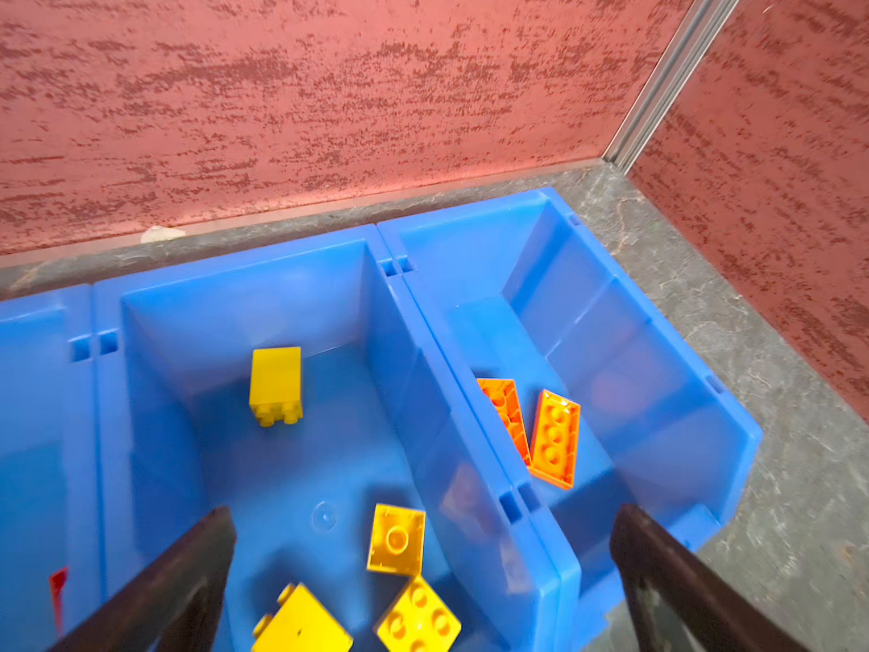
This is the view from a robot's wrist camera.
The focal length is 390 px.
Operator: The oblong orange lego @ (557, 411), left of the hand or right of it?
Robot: right
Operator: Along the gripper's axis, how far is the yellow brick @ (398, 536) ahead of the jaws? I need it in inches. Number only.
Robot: 3.5
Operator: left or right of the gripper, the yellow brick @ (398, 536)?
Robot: left
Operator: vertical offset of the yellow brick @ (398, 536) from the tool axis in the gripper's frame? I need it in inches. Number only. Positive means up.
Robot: -5.2
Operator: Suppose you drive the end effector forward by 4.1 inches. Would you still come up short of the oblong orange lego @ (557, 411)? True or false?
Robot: True.
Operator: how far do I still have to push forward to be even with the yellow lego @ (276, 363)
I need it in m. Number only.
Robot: 0.164
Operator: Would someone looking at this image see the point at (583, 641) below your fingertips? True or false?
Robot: True.
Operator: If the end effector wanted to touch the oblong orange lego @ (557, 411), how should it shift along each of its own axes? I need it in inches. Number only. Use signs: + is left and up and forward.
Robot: -4.4, -4.8, 7.1
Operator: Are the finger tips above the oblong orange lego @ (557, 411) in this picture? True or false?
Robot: False.
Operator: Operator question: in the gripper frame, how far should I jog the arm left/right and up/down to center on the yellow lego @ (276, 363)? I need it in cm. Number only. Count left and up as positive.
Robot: 9.9, -6.5
